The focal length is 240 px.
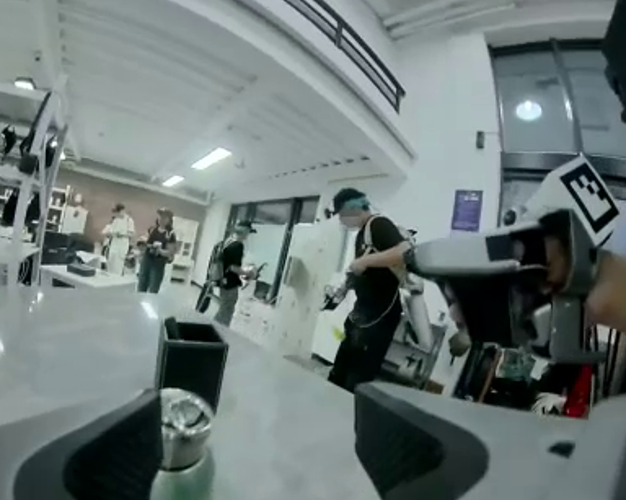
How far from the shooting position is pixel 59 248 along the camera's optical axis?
1.76m

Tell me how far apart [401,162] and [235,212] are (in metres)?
4.12

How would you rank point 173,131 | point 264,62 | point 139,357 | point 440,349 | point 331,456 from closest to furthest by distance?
point 331,456
point 139,357
point 264,62
point 440,349
point 173,131

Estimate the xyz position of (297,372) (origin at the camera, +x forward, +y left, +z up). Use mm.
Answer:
(540, 29, -288)

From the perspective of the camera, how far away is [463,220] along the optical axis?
2598mm

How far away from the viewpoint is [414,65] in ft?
10.69

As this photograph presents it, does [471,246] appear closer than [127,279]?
Yes

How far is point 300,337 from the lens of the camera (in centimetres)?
317.9

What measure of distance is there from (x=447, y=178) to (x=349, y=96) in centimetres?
148.2

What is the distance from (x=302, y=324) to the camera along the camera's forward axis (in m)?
3.21

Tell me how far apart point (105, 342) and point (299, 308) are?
3.01 metres

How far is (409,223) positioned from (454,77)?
2.13m

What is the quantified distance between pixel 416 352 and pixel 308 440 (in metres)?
2.51

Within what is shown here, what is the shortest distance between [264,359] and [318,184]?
391.7 cm

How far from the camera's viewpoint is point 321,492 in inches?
8.30

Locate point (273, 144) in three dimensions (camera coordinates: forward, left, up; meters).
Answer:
(3.485, 0.545, 1.574)

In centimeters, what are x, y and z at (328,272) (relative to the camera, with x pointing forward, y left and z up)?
(315.0, -20.1, -28.8)

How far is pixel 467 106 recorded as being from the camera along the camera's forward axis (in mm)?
2741

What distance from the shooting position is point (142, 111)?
2.63 meters

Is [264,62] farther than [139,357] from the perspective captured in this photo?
Yes

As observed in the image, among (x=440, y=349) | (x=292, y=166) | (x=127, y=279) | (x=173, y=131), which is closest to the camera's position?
(x=127, y=279)

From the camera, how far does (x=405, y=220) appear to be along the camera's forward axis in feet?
10.05

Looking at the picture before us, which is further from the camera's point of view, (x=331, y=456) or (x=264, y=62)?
(x=264, y=62)
